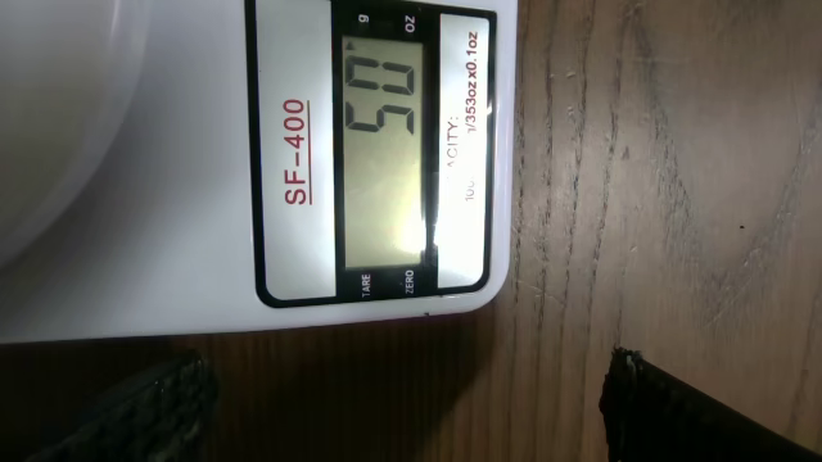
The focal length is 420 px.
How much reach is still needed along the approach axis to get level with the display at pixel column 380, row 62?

I'd say 3.0 cm.

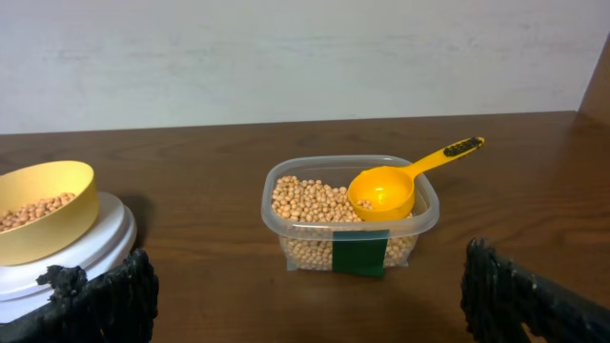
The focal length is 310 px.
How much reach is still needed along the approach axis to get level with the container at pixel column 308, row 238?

I'd say 13.4 cm.

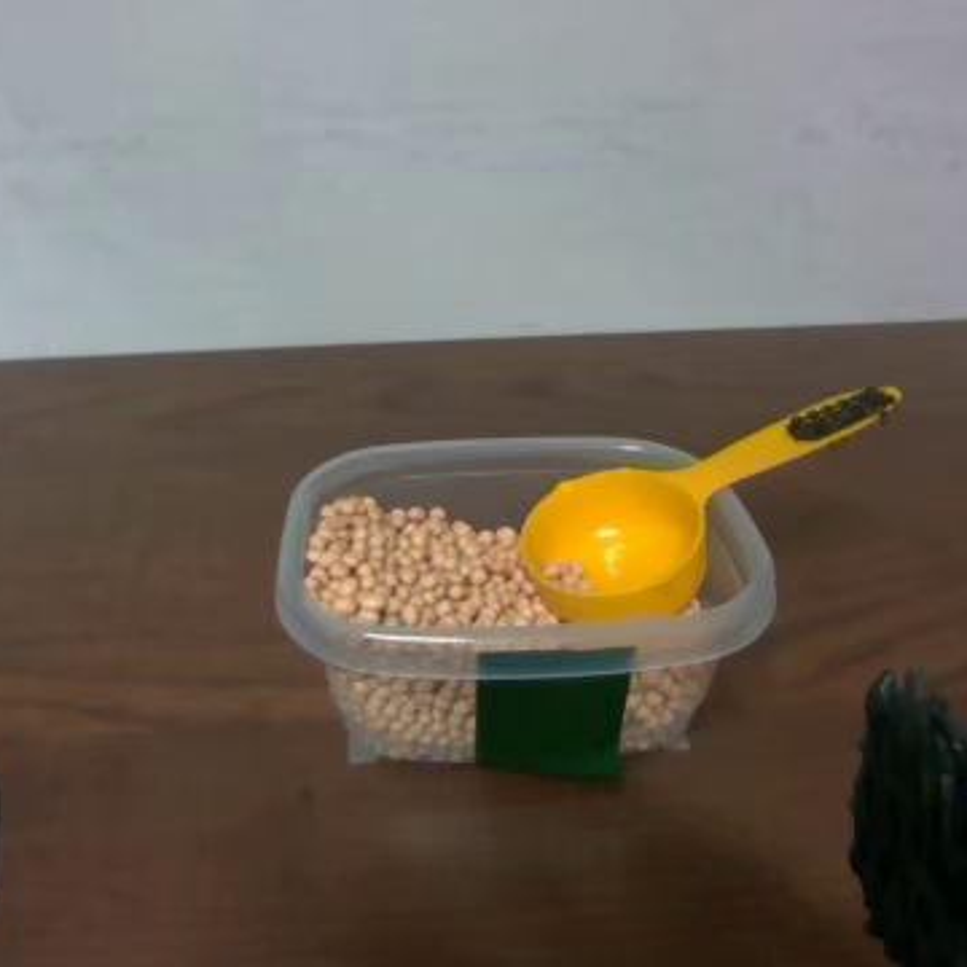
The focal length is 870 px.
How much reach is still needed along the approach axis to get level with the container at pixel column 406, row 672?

I'd say 13.4 cm.

